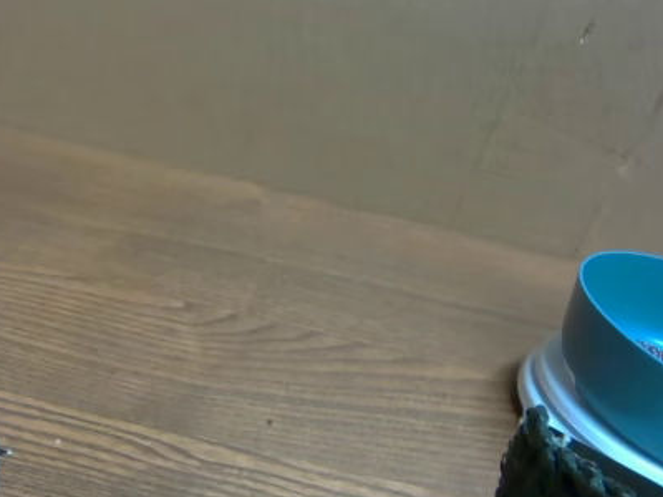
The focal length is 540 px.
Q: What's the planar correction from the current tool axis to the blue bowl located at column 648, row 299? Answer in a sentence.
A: It's 27.9 centimeters to the right and 12.3 centimeters down in the gripper's frame.
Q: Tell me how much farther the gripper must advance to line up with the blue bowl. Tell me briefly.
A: Around 26.0 centimeters forward.
